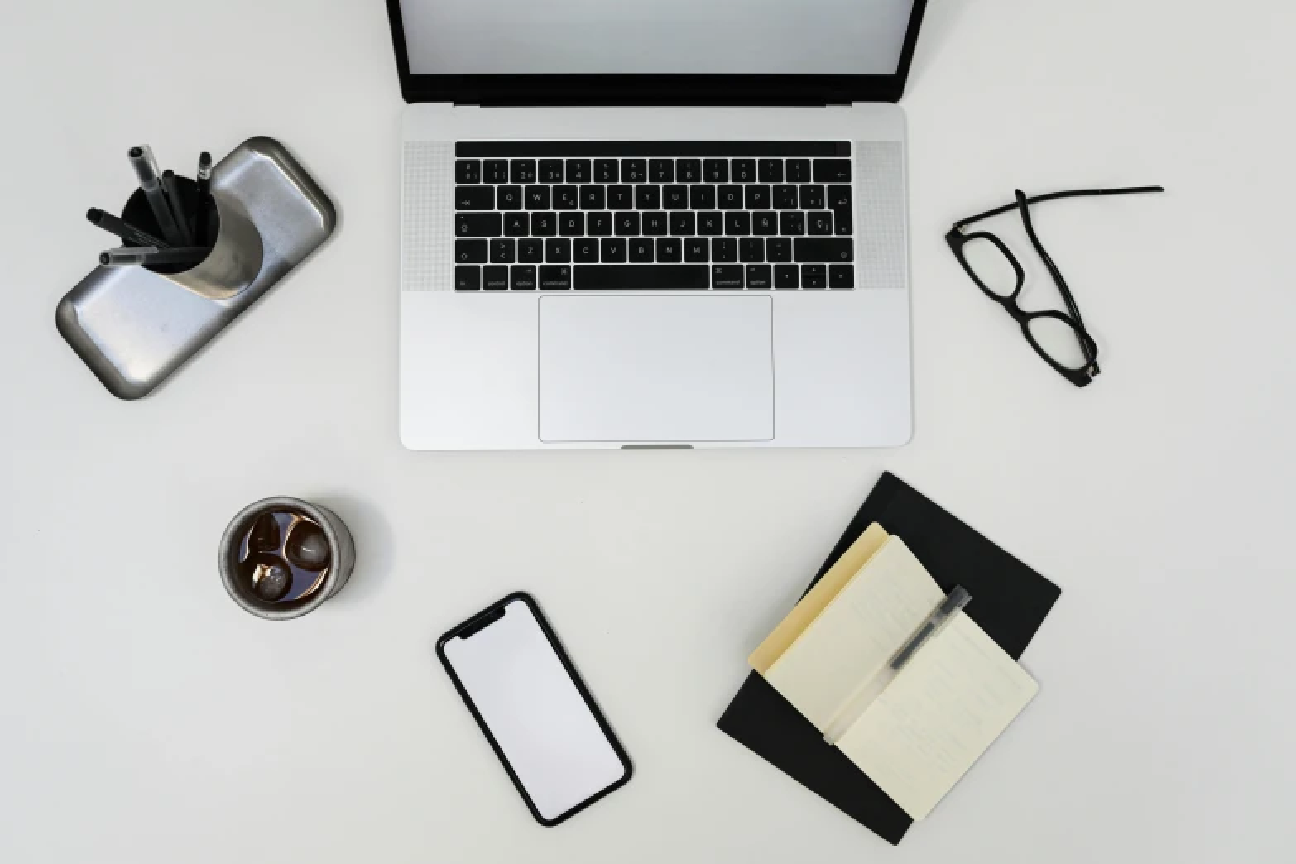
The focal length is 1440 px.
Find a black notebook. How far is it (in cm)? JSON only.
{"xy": [947, 566], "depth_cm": 98.1}
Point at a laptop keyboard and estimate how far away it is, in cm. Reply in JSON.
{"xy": [654, 217], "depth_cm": 97.6}
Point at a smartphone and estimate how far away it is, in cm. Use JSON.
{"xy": [533, 709], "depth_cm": 97.3}
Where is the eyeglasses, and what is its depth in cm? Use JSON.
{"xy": [1012, 278], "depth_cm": 99.7}
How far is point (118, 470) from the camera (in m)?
0.983
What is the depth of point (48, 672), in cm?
97.6
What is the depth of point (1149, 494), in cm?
98.9
